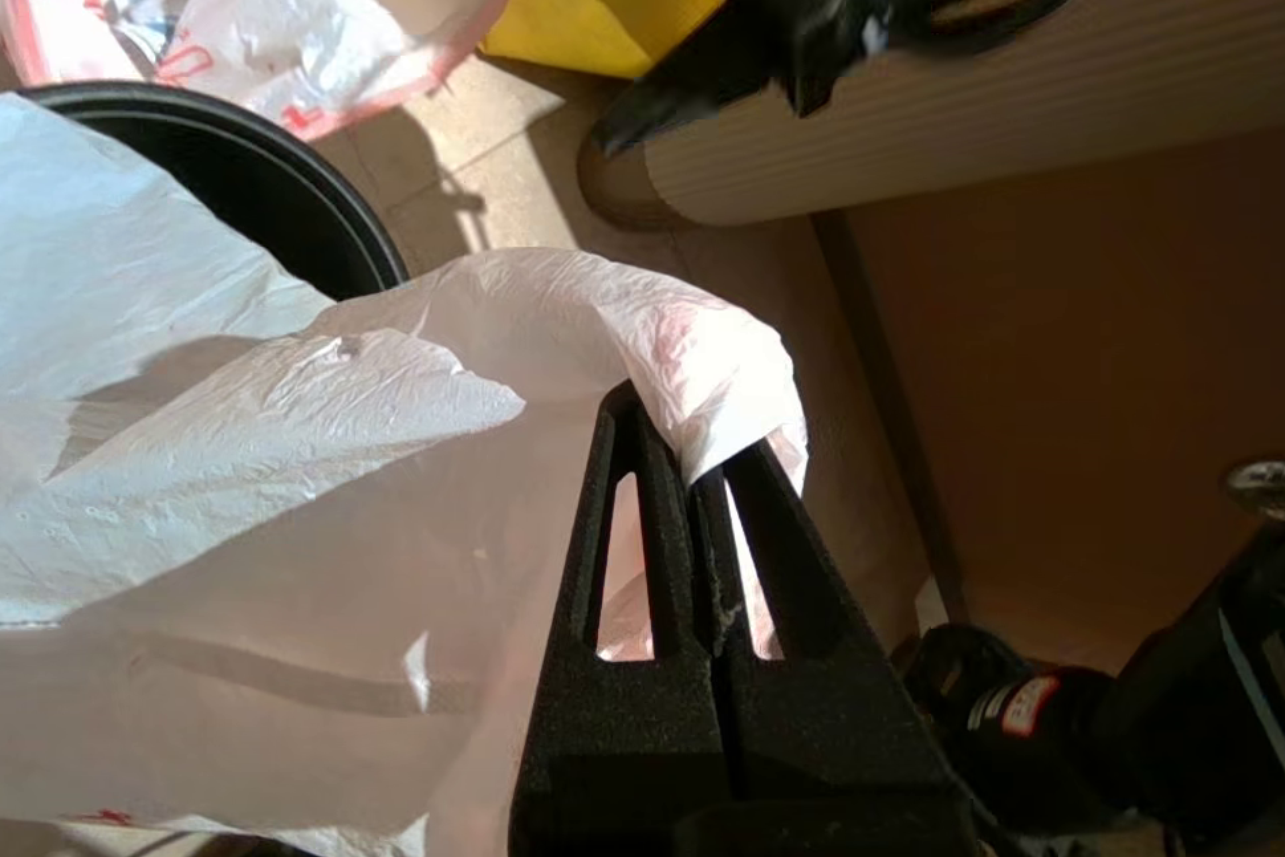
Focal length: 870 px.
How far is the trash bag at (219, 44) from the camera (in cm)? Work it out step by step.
Actual size ≈ 26.7 cm
Edges: (3, 44), (475, 44)
Size in pixels = 475 - 3 = 472 px
Distance = focal length · actual size / size in pixels = 870 · 26.7 / 472 = 49.2 cm
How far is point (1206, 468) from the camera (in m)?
1.01
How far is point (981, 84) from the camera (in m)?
0.58
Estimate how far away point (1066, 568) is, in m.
1.28
